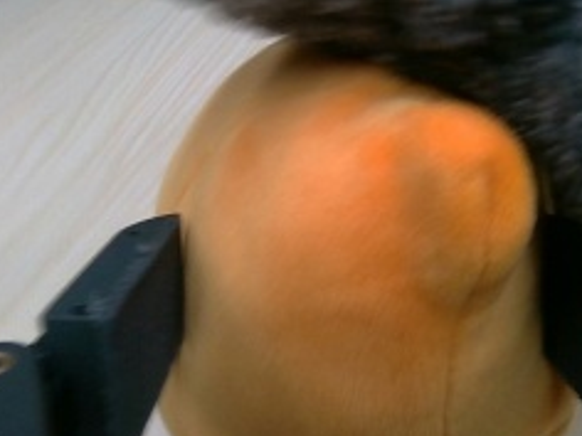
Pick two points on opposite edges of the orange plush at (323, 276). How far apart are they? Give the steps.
Physical size ~ 5.7 cm
Opposite edges: (187, 278), (537, 274)
Size in pixels = sqrt((537 - 187)**2 + (278 - 274)**2) = 350 px
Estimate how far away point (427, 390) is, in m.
0.075
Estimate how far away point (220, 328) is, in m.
0.082
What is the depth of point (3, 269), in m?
0.242
